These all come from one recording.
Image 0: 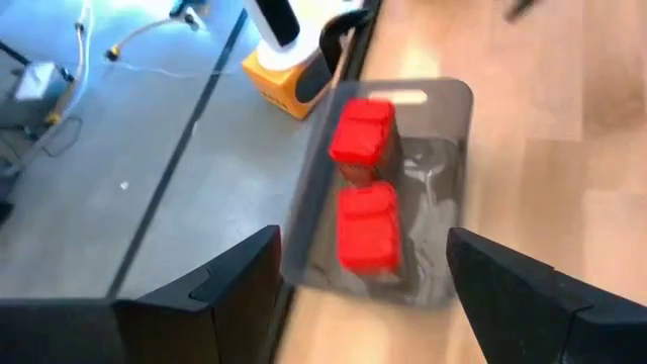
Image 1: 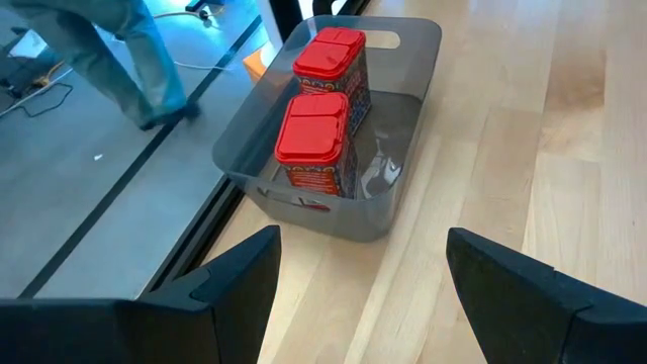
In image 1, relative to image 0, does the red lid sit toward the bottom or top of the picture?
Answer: Top.
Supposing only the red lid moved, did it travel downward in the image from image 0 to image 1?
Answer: No.
